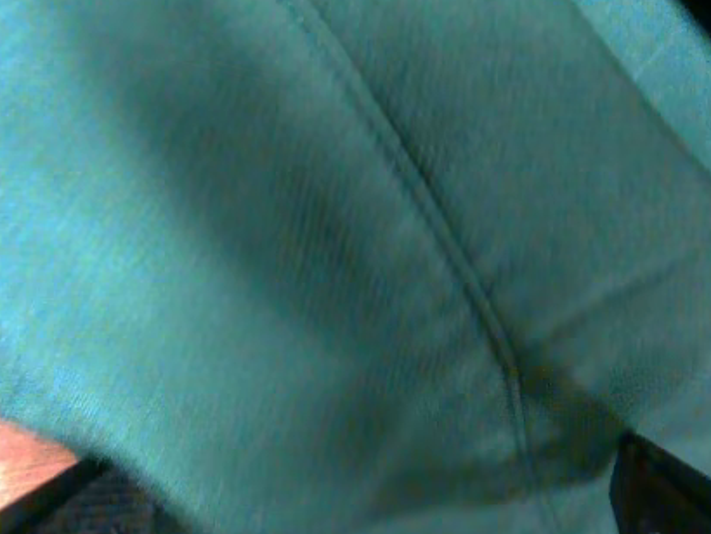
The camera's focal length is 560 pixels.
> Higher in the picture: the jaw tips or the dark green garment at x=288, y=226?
the dark green garment at x=288, y=226
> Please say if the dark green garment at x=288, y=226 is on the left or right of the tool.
left
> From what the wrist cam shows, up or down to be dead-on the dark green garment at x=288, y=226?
up
